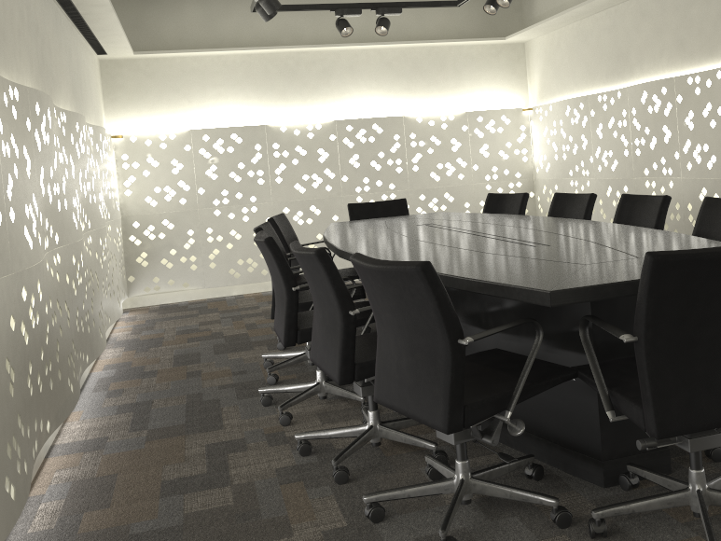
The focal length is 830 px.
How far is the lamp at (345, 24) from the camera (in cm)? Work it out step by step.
Endpoints: (348, 8), (348, 37)
True size ≈ 19.5 cm
Apparent size = 37 − 8 = 29 px
Distance = focal length × true size ÷ apparent size = 830 × 19.5 ÷ 29 = 558.1 cm
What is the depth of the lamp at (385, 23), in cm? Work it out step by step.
Endpoints: (384, 7), (384, 36)
True size ≈ 19.9 cm
Apparent size = 36 − 7 = 29 px
Distance = focal length × true size ÷ apparent size = 830 × 19.9 ÷ 29 = 569.6 cm
